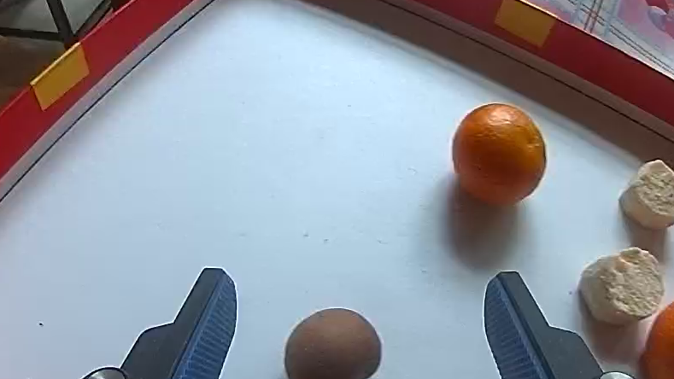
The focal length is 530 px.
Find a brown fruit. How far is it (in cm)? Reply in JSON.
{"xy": [332, 348], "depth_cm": 12.3}
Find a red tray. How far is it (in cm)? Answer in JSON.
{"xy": [160, 8], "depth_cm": 20.1}
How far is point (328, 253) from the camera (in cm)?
16.2
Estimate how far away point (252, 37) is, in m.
0.218
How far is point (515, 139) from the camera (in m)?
0.162
